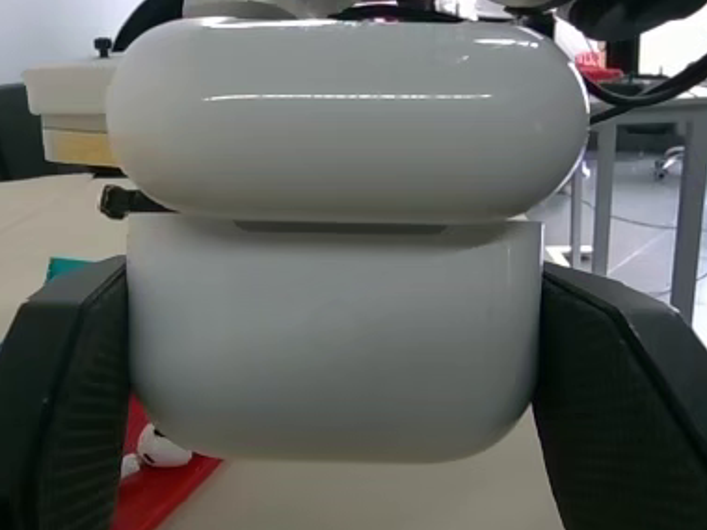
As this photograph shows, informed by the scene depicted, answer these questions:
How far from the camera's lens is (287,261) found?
8.5 centimetres

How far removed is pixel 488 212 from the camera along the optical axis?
8.2 cm

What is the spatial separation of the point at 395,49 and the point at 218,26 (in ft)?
0.07

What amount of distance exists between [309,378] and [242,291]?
0.01 metres

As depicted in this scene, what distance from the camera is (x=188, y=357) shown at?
8.5 centimetres

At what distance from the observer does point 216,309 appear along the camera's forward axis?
8.5 cm

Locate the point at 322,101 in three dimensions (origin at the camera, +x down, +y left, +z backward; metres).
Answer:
(-0.017, 0.003, -0.076)

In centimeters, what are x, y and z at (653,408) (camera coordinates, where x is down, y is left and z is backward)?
(1.3, -2.7, -6.9)

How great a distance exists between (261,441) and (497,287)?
0.03 meters

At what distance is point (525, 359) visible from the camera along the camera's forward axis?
0.292ft

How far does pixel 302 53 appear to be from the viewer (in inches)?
3.08

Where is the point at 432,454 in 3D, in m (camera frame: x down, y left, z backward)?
(0.022, -0.009, -0.089)

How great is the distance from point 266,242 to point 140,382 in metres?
0.02

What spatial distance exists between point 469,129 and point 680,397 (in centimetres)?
3.2

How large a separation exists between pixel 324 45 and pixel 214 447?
50 mm

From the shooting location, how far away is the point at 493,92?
0.254 ft

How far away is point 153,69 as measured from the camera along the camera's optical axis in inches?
3.07

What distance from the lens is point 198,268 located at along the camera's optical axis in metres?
0.09
